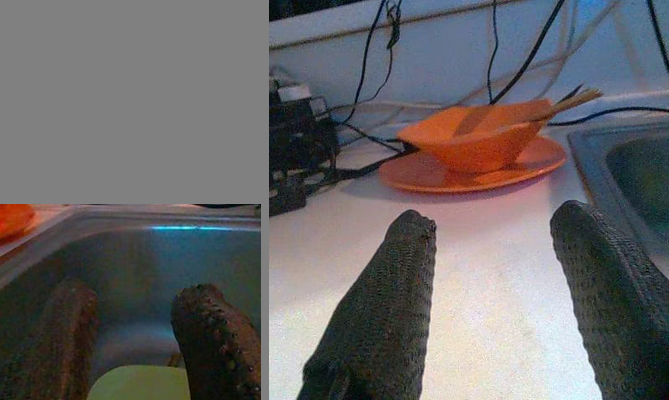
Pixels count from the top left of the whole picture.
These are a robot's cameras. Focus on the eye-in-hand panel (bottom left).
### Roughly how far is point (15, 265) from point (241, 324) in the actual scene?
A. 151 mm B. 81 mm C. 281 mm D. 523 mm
C.

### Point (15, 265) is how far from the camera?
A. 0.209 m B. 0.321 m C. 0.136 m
B.

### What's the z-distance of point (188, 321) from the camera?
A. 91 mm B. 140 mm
A.

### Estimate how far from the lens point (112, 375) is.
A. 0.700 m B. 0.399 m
B.

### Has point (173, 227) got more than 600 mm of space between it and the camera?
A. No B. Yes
A.

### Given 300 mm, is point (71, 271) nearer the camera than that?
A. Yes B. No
B.

